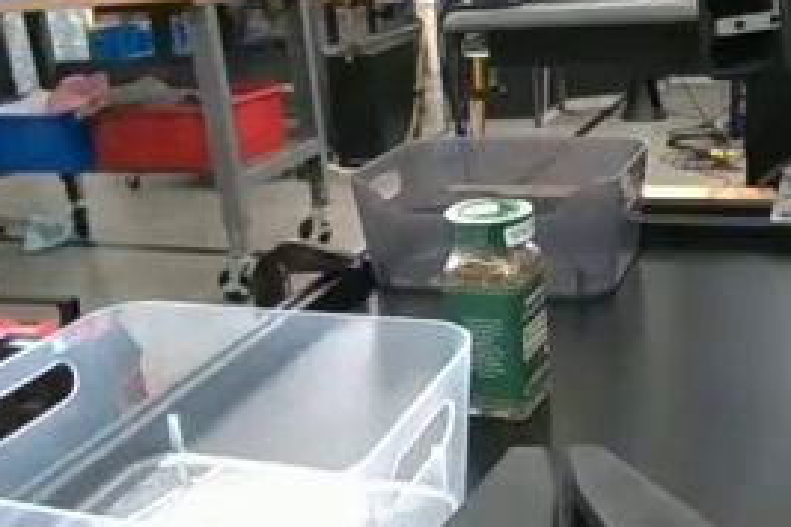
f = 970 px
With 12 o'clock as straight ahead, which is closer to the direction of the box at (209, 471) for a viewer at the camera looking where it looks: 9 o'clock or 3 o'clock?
9 o'clock
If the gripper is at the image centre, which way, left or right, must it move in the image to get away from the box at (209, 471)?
right
